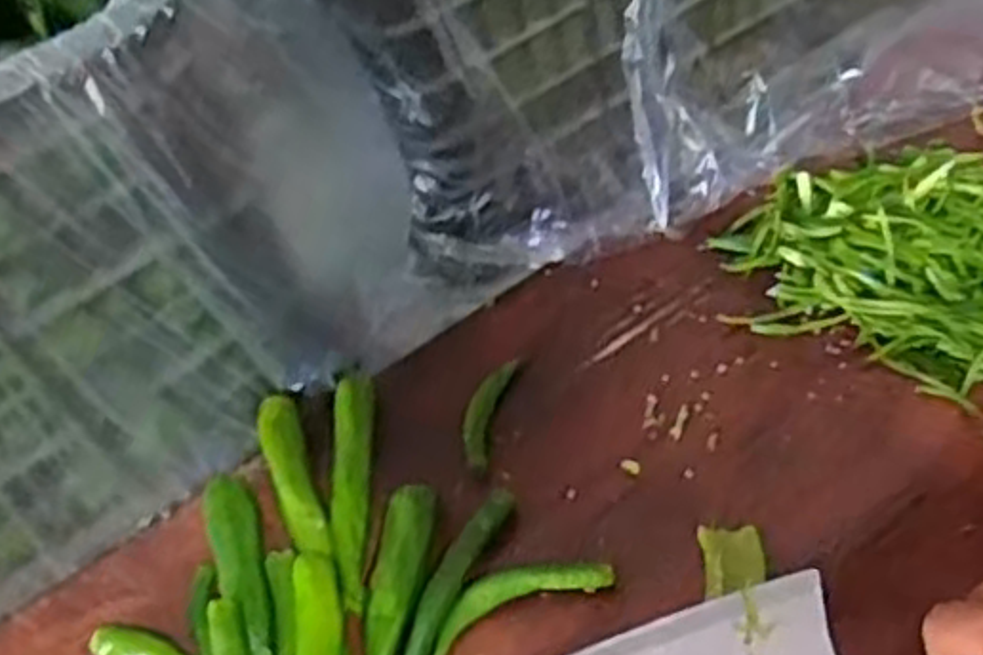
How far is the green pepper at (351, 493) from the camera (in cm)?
59.4
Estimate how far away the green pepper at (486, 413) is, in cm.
62.2
